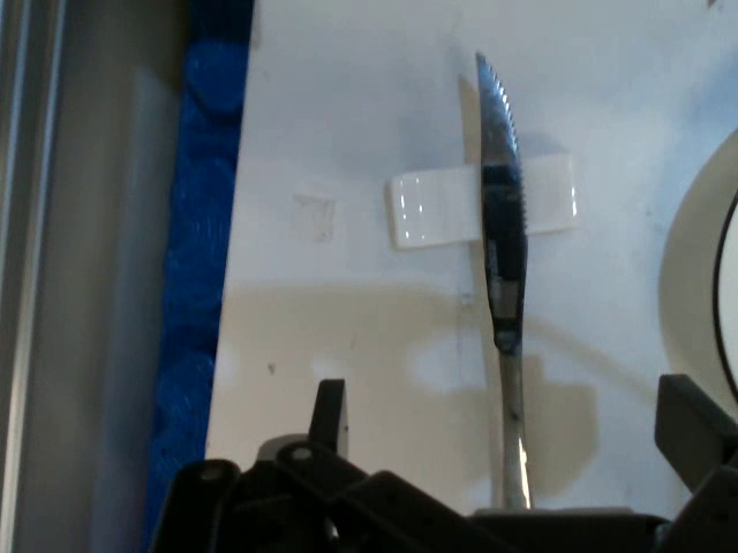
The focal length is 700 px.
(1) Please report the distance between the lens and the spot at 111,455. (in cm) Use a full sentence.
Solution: The spot at 111,455 sits 55.6 centimeters from the camera.
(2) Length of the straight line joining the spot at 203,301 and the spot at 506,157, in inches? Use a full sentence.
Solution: The spot at 203,301 and the spot at 506,157 are 13.0 inches apart.
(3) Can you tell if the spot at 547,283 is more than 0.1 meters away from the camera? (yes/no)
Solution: Yes
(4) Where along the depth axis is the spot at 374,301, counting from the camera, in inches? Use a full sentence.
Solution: The range from the camera to the spot at 374,301 is 12.1 inches.
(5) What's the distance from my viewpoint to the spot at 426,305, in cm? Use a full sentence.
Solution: The camera is separated from the spot at 426,305 by 30.2 centimeters.
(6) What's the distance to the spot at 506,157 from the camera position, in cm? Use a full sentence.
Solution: The z-distance from the camera to the spot at 506,157 is 28.0 centimeters.
